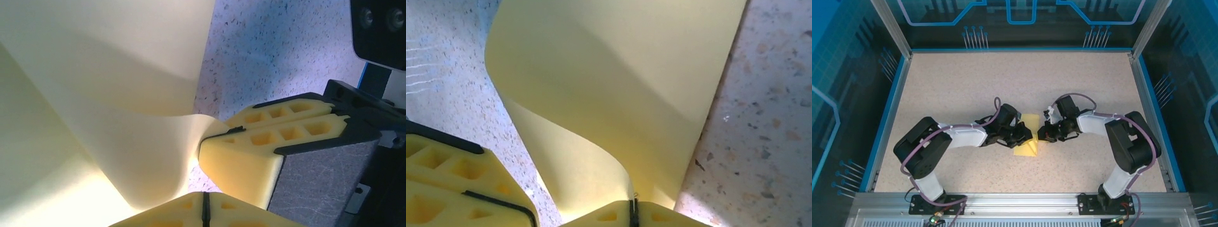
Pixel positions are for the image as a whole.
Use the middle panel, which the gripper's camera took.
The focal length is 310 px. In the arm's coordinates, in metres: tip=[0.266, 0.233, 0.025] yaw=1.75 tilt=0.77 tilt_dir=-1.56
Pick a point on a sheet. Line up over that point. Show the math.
Sheet: pixel (629, 55)
Spot straight below the gripper: (666, 194)
Gap right in the picture: about -0.015 m
Gap up in the picture: about 0.046 m
Picture right, in the arm's axes = (cos(yaw), sin(yaw)) = (cos(1.75), sin(1.75)) = (-0.178, 0.984)
Picture up, in the arm's axes = (-sin(yaw), cos(yaw)) = (-0.984, -0.178)
Move = gap right * picture right + gap up * picture up = -0.015 * (-0.178, 0.984) + 0.046 * (-0.984, -0.178) = (-0.043, -0.023) m
Target = tip + move = (0.266, 0.233) + (-0.043, -0.023) = (0.223, 0.210) m
Length of the move = sqrt((-0.043)^2 + (-0.023)^2) = 0.049 m
Lined up to begin with (within 0.02 m)? 0.049 >= 0.02, so no
